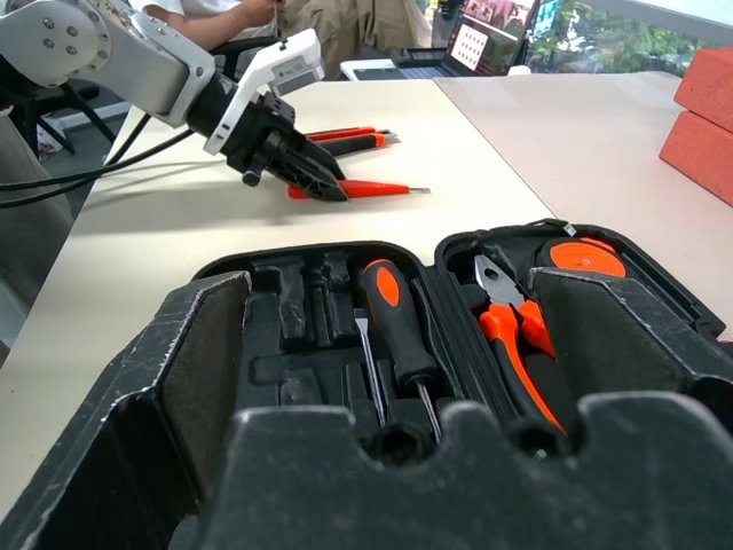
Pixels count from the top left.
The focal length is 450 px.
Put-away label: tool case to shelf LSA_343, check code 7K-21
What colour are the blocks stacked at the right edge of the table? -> The stacked blocks are red.
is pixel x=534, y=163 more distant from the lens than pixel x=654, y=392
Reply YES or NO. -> YES
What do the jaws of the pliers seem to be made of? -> Metal
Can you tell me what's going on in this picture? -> A robot arm is reaching for a red-handled tool on a pale table, with an open black tool case in front of it and a laptop and someone in the background.
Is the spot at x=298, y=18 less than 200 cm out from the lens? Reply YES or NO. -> YES
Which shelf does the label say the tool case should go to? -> Shelf LSA_343
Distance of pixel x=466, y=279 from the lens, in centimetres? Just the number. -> 28.4
